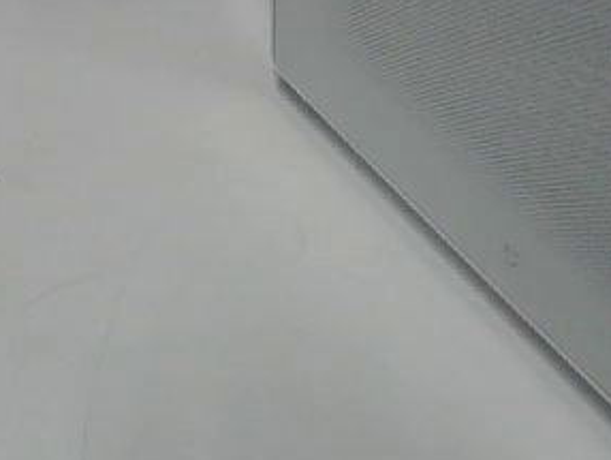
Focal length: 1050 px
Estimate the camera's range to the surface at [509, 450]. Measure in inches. 16.2 inches
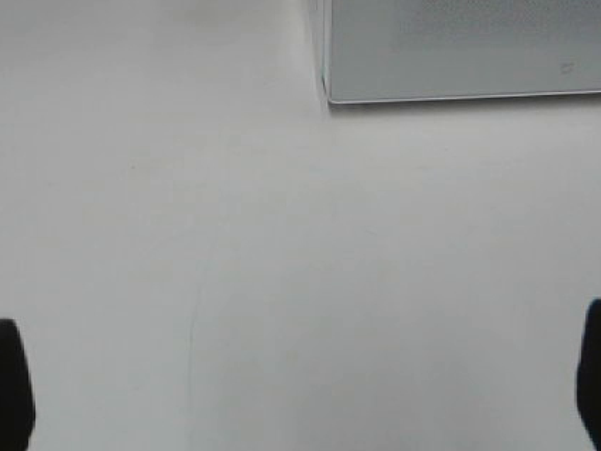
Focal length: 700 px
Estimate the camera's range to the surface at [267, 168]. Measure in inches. 19.8 inches
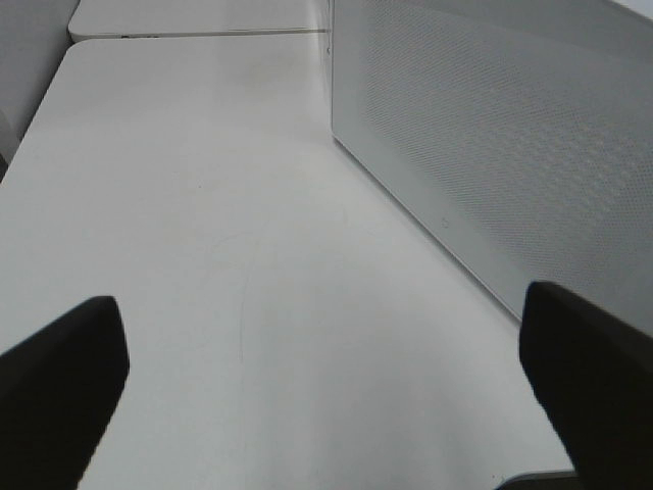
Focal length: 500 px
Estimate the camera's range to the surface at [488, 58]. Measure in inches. 12.4 inches
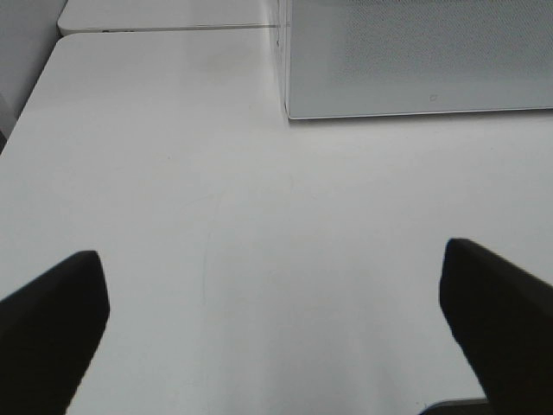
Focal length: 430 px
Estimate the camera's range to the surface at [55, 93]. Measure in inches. 23.1 inches
